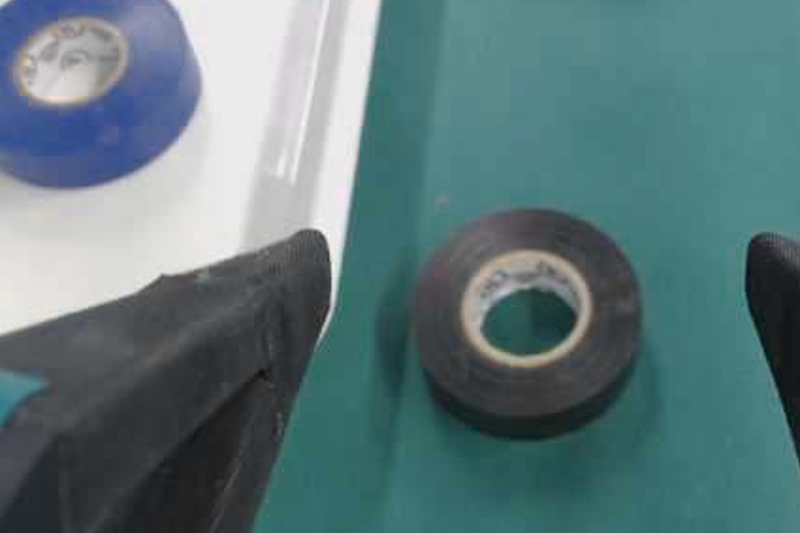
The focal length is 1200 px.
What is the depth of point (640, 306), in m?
0.343
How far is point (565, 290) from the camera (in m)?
0.355
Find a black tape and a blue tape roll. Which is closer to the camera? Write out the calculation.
Black tape: at (563, 390), depth: about 33.1 cm
Blue tape roll: at (78, 80), depth: about 40.8 cm
Depths: 33.1 < 40.8
Closer to the camera: black tape
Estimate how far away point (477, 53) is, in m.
0.417
